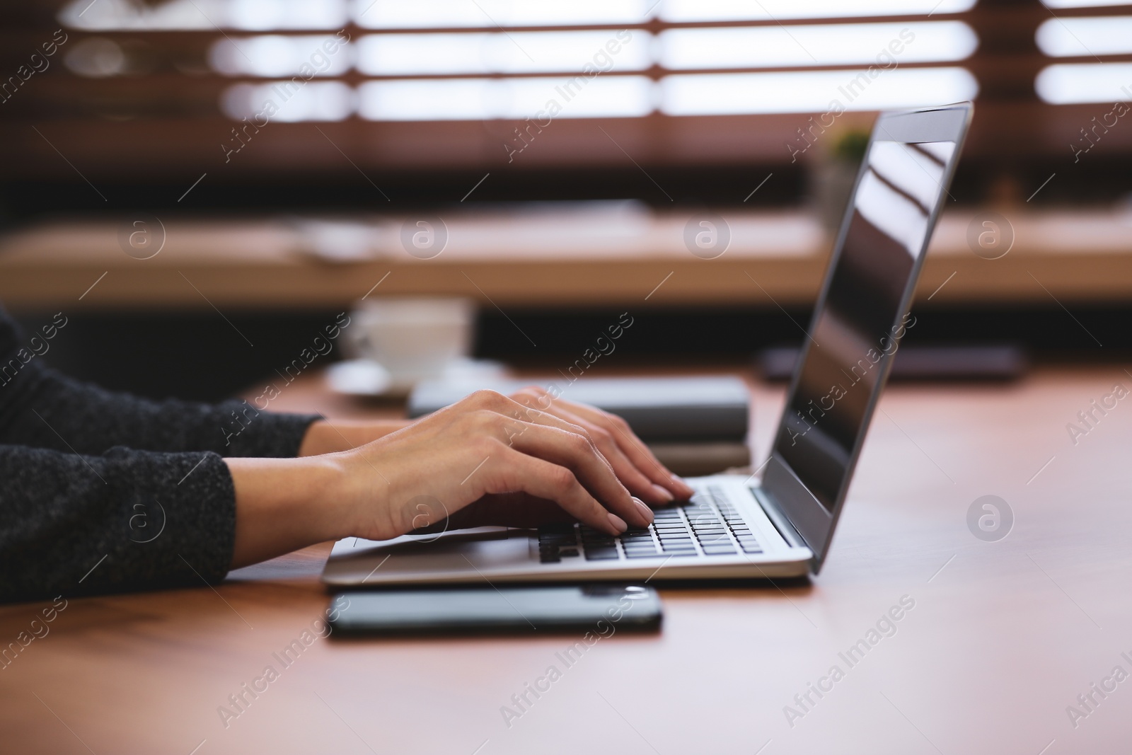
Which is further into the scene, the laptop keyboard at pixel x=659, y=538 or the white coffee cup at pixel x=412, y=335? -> the white coffee cup
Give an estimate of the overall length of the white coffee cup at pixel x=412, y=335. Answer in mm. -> approximately 94 millimetres
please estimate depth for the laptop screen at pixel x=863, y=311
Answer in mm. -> approximately 765 millimetres
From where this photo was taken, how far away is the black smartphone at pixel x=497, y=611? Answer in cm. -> approximately 66.5 centimetres
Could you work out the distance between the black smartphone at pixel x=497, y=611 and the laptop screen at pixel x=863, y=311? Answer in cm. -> approximately 24.6 centimetres
